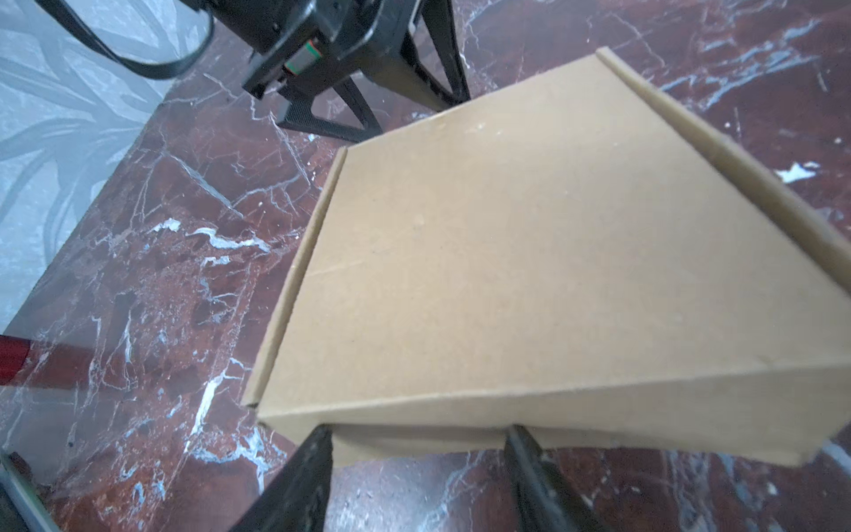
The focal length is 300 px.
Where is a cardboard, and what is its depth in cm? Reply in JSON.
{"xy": [560, 267], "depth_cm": 9.4}
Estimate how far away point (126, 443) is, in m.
0.231
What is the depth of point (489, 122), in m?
0.153
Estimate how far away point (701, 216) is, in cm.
8.7
